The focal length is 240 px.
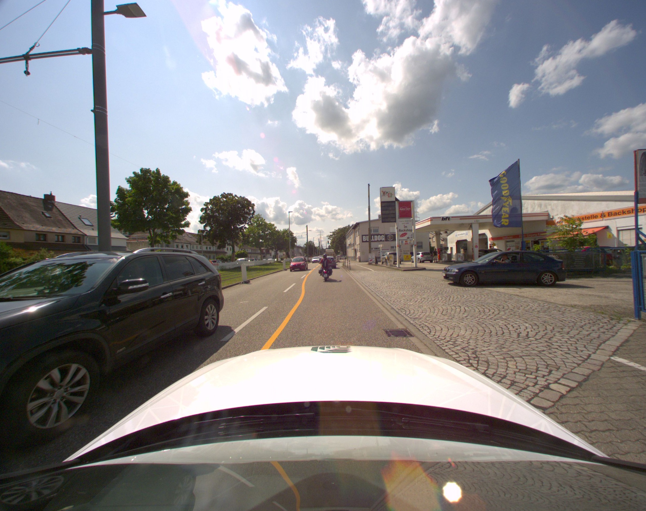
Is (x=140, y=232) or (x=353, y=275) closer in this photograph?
(x=353, y=275)

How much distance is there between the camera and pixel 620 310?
17.7 ft

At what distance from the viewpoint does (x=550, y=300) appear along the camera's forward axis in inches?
259

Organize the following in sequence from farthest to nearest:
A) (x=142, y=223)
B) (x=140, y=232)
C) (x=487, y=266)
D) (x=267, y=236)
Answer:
(x=267, y=236)
(x=140, y=232)
(x=142, y=223)
(x=487, y=266)

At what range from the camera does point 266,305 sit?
303 inches

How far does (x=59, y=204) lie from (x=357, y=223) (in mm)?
44929

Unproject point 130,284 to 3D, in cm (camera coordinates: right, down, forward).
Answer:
(-363, 55, 446)

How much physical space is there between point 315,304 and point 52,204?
45358 millimetres

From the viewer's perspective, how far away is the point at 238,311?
273 inches

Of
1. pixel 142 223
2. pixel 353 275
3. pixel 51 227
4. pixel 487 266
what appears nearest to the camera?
pixel 487 266

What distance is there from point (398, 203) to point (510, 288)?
1438 centimetres

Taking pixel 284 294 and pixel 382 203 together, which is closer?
pixel 284 294

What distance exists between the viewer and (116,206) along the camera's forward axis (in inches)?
789

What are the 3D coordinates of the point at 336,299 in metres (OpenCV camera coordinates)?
(0.32, 1.57, 8.44)

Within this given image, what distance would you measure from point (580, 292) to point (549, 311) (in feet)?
12.2

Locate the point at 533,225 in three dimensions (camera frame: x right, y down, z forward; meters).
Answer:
(22.65, -3.08, 26.52)

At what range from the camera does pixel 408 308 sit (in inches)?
258

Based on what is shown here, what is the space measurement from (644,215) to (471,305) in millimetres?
22214

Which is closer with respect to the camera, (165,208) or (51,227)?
(165,208)

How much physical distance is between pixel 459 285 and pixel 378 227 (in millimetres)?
36700

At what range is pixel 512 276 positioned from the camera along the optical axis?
9.37 meters

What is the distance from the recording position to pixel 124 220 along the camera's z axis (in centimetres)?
2002

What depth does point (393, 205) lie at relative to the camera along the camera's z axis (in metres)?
22.1
